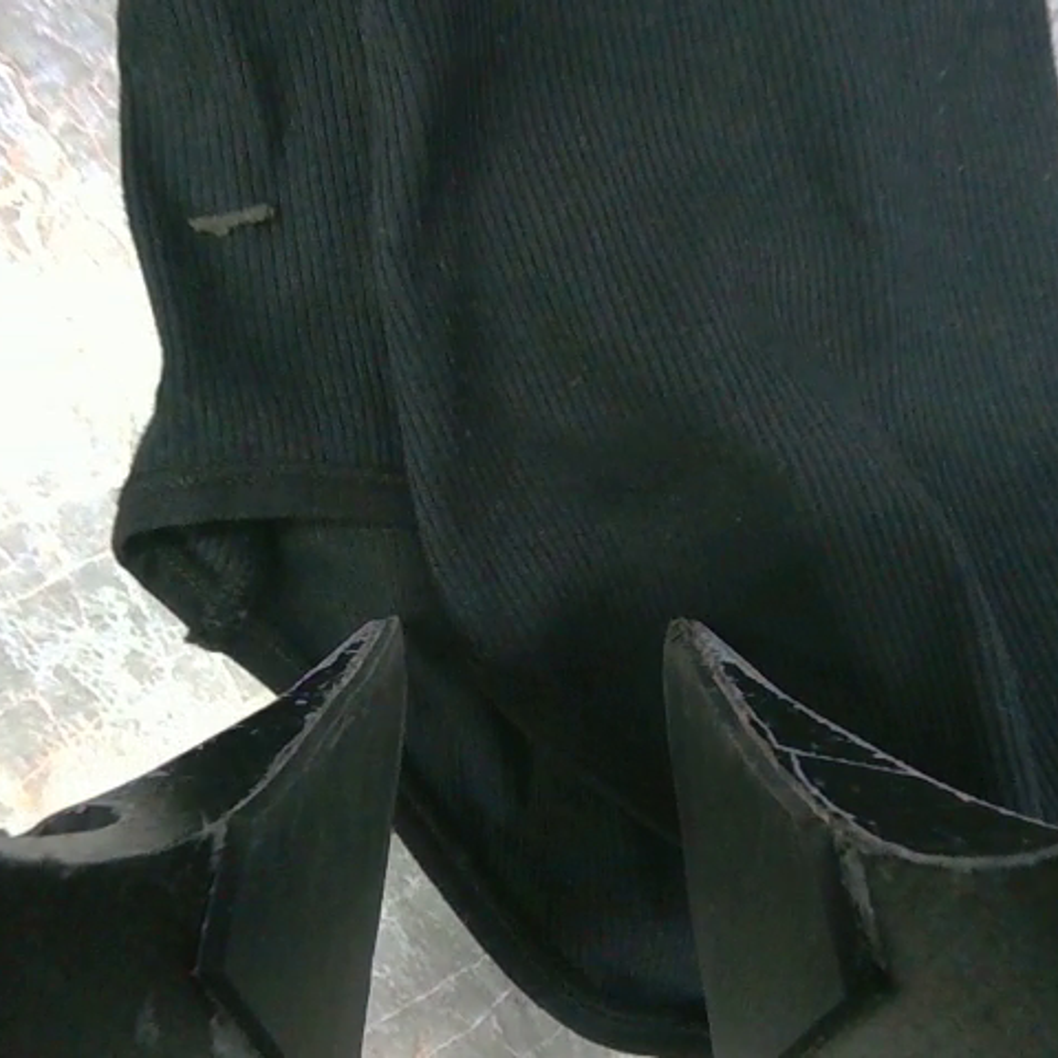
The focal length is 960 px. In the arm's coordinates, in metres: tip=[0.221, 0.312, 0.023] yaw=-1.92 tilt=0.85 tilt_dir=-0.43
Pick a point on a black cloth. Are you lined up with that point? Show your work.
Black cloth: at (616, 285)
Where the gripper would land if lowered straight down: (534, 639)
Error right in the picture ≈ 0.012 m
Error up in the picture ≈ 0.054 m
Picture right, in the arm's axes = (cos(yaw), sin(yaw)) = (cos(-1.92), sin(-1.92)) = (-0.342, -0.940)
Picture up, in the arm's axes = (-sin(yaw), cos(yaw)) = (0.940, -0.342)
Move = error right * picture right + error up * picture up = 0.012 * (-0.342, -0.940) + 0.054 * (0.940, -0.342) = (0.047, -0.030) m
Goal = tip + move = (0.221, 0.312) + (0.047, -0.030) = (0.268, 0.282) m
Length of the move = sqrt(0.047^2 + (-0.030)^2) = 0.056 m
Lined up (within 0.02 m)? 0.056 >= 0.02, so no
